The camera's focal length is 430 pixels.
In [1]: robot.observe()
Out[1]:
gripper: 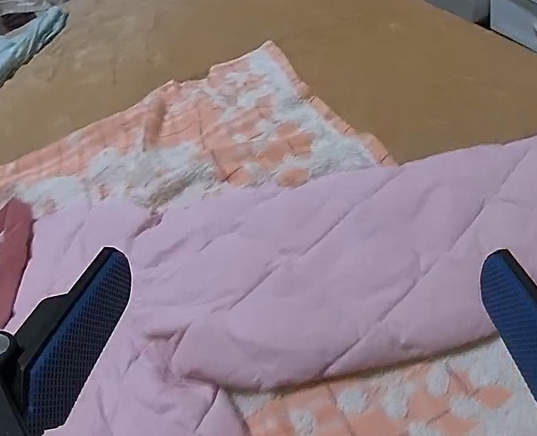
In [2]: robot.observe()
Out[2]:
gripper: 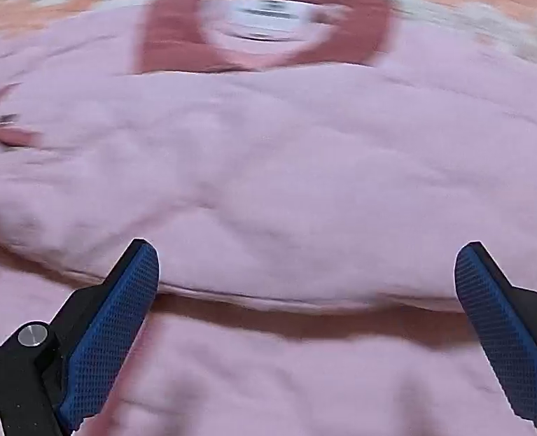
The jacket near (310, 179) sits 205 millimetres from the camera.
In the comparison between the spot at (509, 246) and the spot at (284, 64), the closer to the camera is the spot at (509, 246).
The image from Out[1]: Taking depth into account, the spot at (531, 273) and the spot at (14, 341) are 302 millimetres apart.
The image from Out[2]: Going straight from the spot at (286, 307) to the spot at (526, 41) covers 363 millimetres.
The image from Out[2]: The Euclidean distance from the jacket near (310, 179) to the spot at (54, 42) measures 320 millimetres.
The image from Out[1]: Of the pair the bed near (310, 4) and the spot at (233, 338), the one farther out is the bed near (310, 4).
